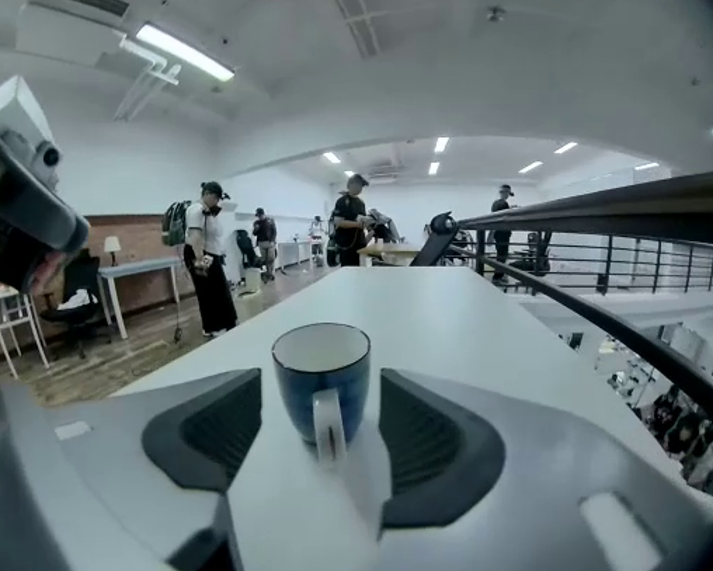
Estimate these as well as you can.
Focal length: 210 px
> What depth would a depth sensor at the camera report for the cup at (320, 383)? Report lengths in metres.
About 0.13 metres.
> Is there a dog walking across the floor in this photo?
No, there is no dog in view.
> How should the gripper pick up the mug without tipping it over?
Close the jaws gently and evenly on both sides of its body, keep it upright, and lift it straight up.
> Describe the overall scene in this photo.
A gripper reaches over a long white table in a bright room with white walls and ceiling lights. Several people are standing around in the background, some wearing caps or backpacks. A dark railing runs along the right side, overlooking a lower area.
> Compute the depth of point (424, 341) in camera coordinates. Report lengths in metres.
About 0.34 metres.
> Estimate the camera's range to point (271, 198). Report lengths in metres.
About 4.51 metres.
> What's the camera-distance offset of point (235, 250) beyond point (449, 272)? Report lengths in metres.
About 2.84 metres.
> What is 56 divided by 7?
56 divided by 7 is 8.
